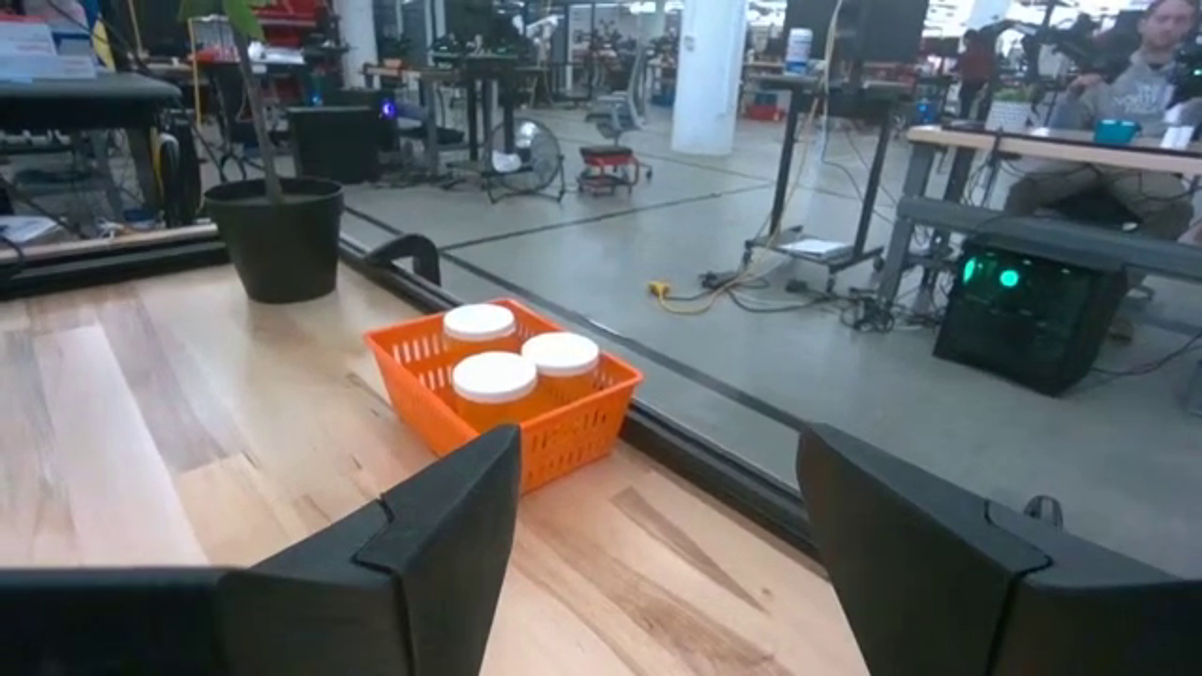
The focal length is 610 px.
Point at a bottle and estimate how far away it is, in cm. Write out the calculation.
Position in the image: (494, 376)
Endpoints: (457, 397), (536, 384)
Size in the image = √((536 − 457)² + (397 − 384)²) = 80 px
Real size ≈ 4.2 cm
Distance = focal length × real size ÷ size in the image = 610 × 4.2 ÷ 80 = 32.0 cm
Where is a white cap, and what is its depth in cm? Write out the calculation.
Position in the image: (566, 355)
Endpoints: (523, 354), (598, 354)
Size in the image = 598 − 523 = 75 px
Real size ≈ 4.4 cm
Distance = focal length × real size ÷ size in the image = 610 × 4.4 ÷ 75 = 35.8 cm
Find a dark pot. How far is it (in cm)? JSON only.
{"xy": [282, 237], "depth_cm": 54.3}
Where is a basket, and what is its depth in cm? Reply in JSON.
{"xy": [570, 438], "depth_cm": 34.2}
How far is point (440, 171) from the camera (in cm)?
483.3
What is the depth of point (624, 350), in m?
2.396
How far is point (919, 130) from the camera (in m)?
2.384
